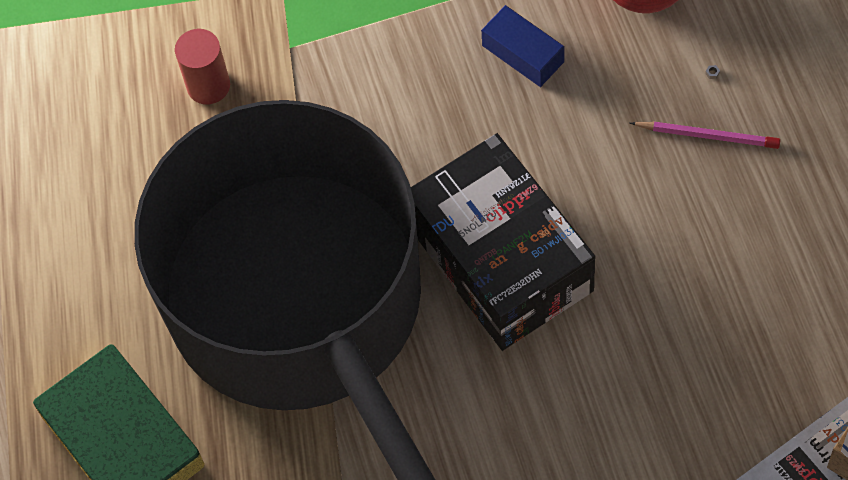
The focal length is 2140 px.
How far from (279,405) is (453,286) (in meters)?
0.16

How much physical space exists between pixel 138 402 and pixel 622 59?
0.47 m

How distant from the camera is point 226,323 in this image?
1.60 meters

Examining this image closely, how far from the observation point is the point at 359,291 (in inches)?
63.24

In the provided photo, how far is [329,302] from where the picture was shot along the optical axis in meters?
1.60

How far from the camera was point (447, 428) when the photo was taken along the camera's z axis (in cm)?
156.2

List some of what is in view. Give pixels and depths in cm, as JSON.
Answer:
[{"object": "box", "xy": [501, 241], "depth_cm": 155.2}, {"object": "cylinder", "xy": [202, 66], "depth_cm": 163.5}]

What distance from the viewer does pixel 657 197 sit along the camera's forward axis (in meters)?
1.63

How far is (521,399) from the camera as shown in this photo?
61.75 inches

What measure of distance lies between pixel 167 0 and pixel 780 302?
136.3 cm

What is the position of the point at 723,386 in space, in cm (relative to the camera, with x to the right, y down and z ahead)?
(21.9, 10.7, 156.4)

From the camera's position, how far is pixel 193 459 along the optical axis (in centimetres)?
153.2

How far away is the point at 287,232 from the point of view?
5.351 feet

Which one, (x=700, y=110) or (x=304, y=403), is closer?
(x=304, y=403)

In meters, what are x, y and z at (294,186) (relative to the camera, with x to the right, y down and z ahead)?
(-0.100, -0.041, 1.647)

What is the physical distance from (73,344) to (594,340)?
390 millimetres
